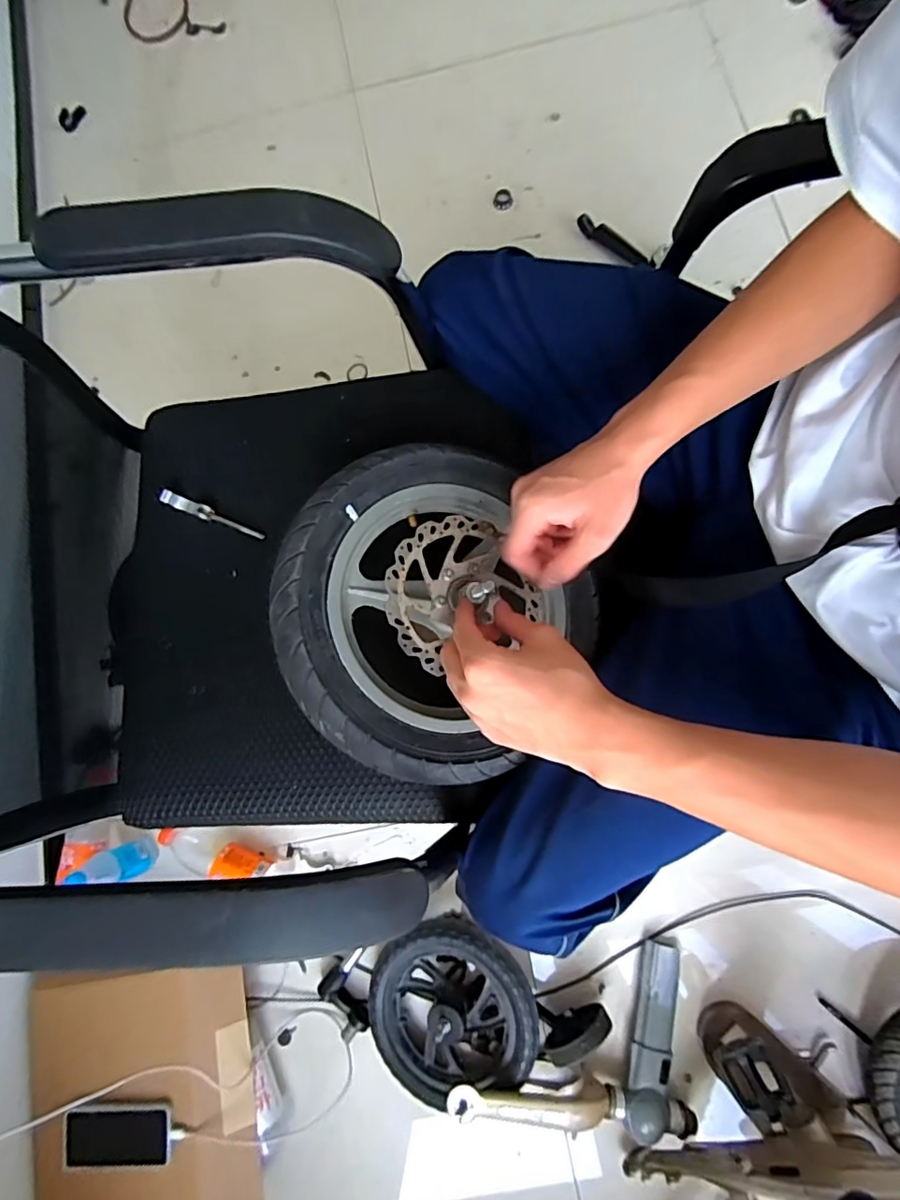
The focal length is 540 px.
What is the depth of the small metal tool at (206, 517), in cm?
57.7
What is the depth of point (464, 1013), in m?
0.798
